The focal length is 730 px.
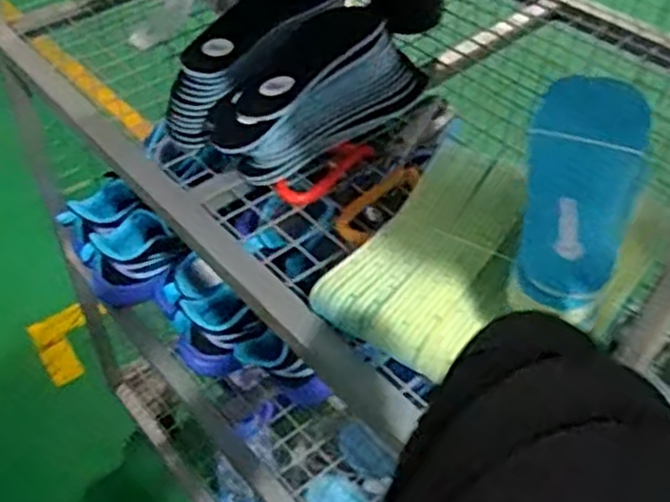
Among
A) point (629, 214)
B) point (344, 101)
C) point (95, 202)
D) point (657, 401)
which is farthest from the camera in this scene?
point (95, 202)

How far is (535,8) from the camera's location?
2.762 feet

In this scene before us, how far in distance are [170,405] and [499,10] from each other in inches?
34.25

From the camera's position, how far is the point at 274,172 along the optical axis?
2.019 feet

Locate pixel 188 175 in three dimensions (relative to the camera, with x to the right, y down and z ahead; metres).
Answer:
(-0.130, -0.067, 0.634)

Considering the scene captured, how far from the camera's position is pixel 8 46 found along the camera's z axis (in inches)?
30.10

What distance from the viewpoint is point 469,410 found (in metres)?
0.26

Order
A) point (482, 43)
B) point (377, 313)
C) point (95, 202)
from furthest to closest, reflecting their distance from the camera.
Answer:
point (95, 202), point (482, 43), point (377, 313)

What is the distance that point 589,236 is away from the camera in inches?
16.62

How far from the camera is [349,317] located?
49.1cm

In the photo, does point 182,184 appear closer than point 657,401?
No

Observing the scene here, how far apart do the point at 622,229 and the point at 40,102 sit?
740 mm

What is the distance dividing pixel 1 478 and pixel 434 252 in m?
2.00

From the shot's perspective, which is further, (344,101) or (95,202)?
(95,202)

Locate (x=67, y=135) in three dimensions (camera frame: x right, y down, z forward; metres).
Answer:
(-0.362, -0.157, 0.950)

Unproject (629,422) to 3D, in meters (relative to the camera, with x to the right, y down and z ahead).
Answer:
(0.085, 0.050, 0.226)

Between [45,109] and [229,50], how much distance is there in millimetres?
391

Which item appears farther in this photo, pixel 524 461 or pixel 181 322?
pixel 181 322

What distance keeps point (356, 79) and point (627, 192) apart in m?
0.27

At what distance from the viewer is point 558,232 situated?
42.7 cm

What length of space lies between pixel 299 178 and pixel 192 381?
0.40 metres

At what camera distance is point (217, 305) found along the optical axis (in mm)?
893

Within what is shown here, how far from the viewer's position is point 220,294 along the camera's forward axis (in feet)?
2.92
